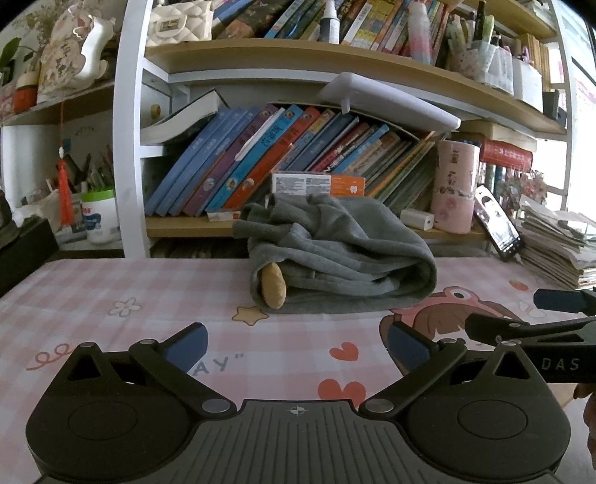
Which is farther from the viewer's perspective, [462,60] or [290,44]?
[462,60]

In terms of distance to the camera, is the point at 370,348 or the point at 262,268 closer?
the point at 370,348

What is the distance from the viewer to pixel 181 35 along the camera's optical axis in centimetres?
29.0

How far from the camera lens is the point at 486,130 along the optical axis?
46.9cm

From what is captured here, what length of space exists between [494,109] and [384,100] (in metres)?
0.34

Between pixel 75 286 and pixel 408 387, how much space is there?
39.8 centimetres

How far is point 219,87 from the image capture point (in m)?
0.53

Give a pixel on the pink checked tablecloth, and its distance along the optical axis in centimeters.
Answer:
(111, 286), 29.9 centimeters

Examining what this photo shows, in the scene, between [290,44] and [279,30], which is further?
[279,30]

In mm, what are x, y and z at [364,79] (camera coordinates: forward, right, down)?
(310, 88, -238)

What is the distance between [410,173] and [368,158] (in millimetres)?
90

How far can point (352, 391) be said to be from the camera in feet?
0.59

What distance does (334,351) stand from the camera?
224mm

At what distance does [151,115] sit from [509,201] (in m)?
0.79

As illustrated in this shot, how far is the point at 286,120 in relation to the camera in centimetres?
42.5

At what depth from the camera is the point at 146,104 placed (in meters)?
0.41

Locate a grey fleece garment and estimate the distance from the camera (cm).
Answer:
[335, 256], 27.1 cm

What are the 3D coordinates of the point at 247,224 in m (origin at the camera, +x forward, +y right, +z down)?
(0.281, -0.052, -0.034)

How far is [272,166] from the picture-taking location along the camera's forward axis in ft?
1.46
